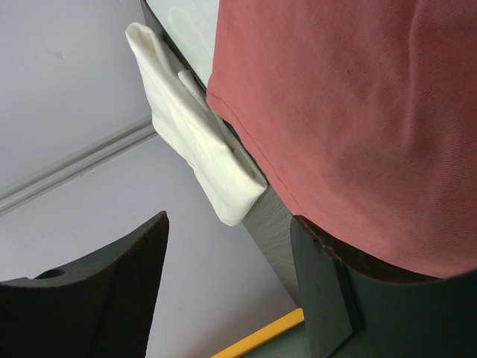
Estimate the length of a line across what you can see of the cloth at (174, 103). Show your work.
Actual span: about 22.3 cm
Endpoints: (126, 36), (249, 209)
Apparent span = sqrt((249 - 126)^2 + (209 - 36)^2) = 212 px
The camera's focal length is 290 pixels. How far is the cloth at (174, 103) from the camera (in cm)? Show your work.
Depth = focal length * actual span / apparent span = 290 * 22.3 / 212 = 30.5 cm
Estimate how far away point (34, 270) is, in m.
0.471
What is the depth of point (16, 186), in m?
0.479
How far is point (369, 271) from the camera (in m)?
0.075
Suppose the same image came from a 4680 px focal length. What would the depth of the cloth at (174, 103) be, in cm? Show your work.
Depth = focal length * actual span / apparent span = 4680 * 22.3 / 212 = 492.3 cm
